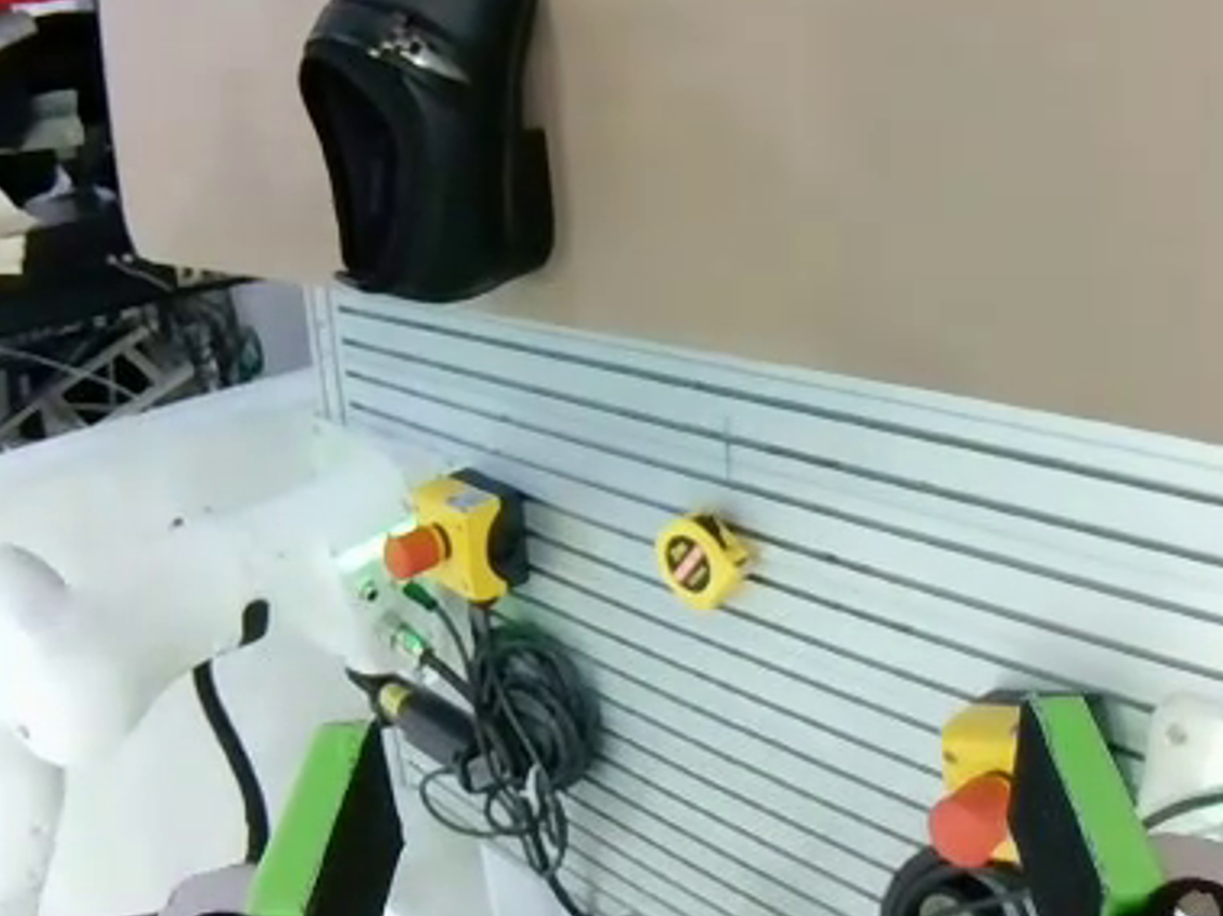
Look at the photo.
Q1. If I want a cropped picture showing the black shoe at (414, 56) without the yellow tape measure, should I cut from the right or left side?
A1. right

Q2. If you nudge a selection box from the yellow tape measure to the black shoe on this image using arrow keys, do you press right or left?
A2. left

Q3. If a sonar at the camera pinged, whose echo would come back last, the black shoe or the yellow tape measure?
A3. the yellow tape measure

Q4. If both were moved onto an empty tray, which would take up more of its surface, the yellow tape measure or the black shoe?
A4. the black shoe

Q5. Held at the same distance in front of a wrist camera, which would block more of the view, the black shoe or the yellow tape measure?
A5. the black shoe

